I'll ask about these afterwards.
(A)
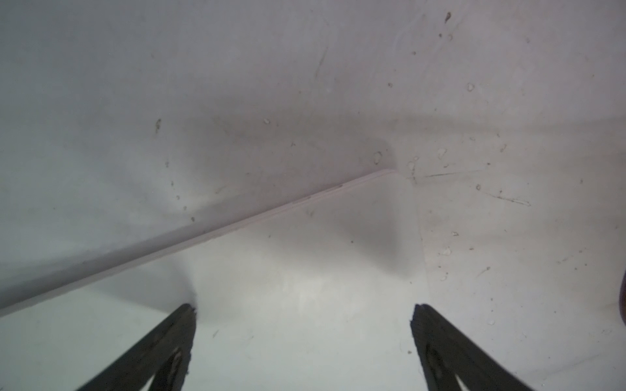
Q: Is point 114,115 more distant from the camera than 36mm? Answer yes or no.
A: Yes
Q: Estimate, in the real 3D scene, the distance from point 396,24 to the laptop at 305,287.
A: approx 120mm
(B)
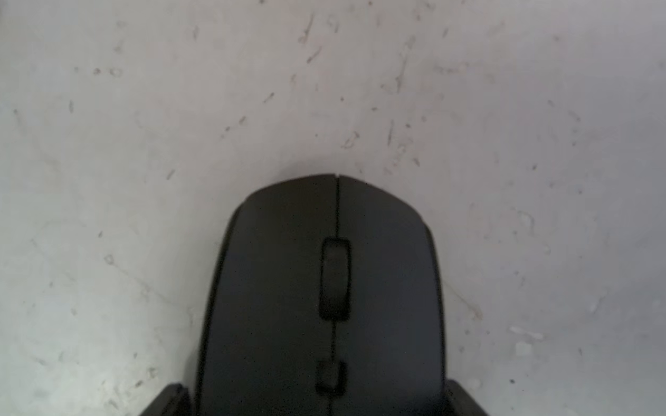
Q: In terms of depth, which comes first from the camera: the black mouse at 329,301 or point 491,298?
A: The black mouse at 329,301 is closest.
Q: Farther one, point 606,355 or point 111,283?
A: I think point 606,355.
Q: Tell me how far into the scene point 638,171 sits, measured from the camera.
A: That's 120mm.
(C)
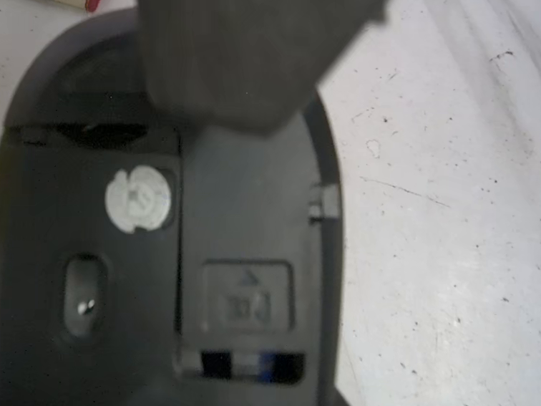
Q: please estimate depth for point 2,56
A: Around 278mm.
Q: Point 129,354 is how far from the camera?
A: That's 72mm.
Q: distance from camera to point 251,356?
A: Approximately 77mm.
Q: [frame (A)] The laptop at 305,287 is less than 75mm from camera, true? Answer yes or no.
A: No
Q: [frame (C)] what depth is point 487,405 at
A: Point 487,405 sits about 248mm away.
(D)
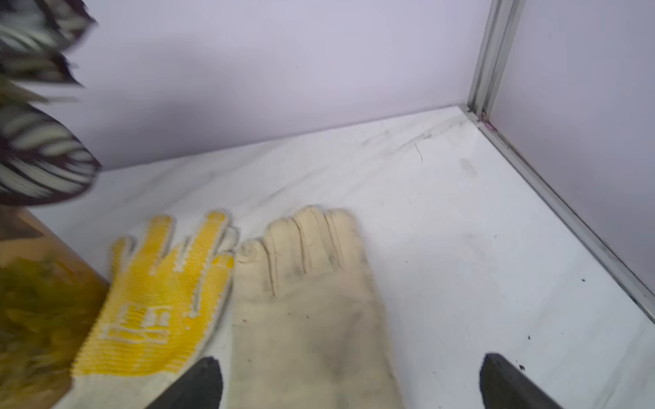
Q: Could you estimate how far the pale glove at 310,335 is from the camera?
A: About 229mm.
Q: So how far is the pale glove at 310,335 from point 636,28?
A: roughly 391mm
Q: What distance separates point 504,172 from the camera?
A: About 353mm.
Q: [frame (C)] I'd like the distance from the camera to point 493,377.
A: That's 252mm.
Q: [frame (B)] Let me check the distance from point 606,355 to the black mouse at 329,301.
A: Looks like 96mm.
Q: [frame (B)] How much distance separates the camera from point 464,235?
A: Roughly 111mm from the viewpoint.
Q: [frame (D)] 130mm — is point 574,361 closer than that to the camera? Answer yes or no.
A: No
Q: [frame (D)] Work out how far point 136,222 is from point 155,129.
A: Approximately 150mm.
